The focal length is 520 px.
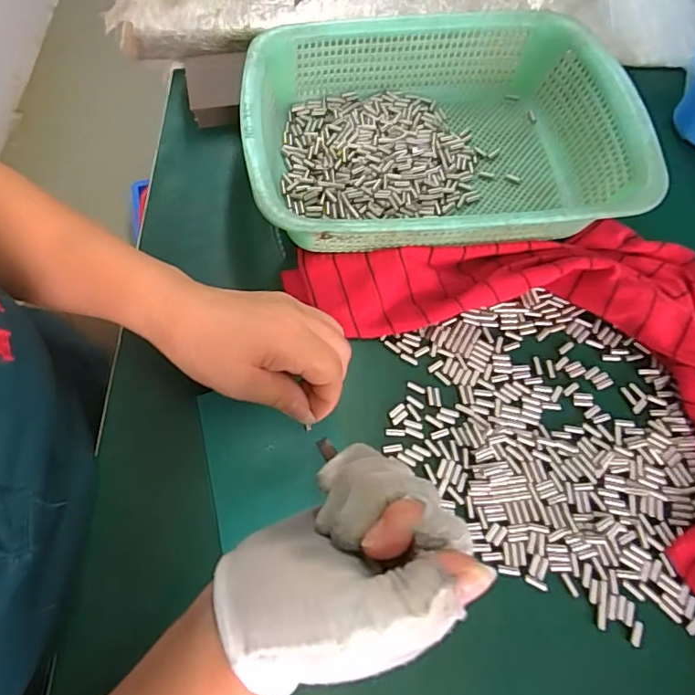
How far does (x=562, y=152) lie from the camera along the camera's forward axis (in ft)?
1.53

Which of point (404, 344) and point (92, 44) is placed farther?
point (92, 44)

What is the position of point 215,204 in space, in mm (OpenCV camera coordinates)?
(-115, -124, 423)

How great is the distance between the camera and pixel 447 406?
0.39 meters

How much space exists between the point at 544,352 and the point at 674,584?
0.16 metres

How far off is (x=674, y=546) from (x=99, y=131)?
1596 mm

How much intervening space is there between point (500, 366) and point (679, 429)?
124 millimetres

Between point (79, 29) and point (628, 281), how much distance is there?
1.67m

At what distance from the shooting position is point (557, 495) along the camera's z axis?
0.38m

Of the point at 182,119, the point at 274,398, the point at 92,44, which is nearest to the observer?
the point at 274,398

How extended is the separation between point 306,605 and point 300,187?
0.32 m

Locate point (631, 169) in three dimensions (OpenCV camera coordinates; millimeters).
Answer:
(208, -135, 401)

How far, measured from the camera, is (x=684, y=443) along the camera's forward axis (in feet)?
1.33

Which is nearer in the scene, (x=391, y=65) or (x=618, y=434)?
(x=618, y=434)

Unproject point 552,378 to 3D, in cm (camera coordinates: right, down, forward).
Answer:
(14.7, 1.9, 41.2)

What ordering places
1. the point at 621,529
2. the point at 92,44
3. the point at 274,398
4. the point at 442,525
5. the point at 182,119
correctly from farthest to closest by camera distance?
the point at 92,44 > the point at 182,119 > the point at 621,529 > the point at 274,398 > the point at 442,525

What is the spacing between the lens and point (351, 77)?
46.4 cm

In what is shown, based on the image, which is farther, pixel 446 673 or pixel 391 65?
pixel 391 65

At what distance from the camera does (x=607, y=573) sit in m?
0.37

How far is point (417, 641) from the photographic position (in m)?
0.21

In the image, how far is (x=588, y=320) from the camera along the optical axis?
1.424 feet

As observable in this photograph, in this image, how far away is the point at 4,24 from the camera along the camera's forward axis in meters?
1.20

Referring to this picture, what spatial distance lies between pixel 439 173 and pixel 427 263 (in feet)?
0.33
